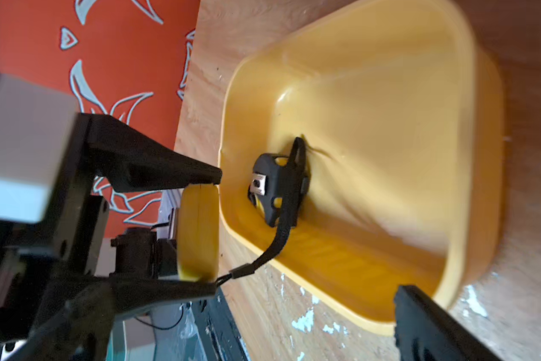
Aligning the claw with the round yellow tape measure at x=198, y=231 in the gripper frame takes 3.5cm left and 2.7cm down.
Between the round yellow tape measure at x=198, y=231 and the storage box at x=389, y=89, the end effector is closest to the round yellow tape measure.
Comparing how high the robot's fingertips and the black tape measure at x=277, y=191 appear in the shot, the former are lower.
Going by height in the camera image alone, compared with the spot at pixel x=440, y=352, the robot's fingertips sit higher.
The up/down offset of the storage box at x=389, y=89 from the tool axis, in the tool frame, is 2.3cm up.
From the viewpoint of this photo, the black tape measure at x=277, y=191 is 26.8cm away.
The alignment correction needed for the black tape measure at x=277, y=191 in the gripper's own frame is 1.7cm right and 7.2cm down.
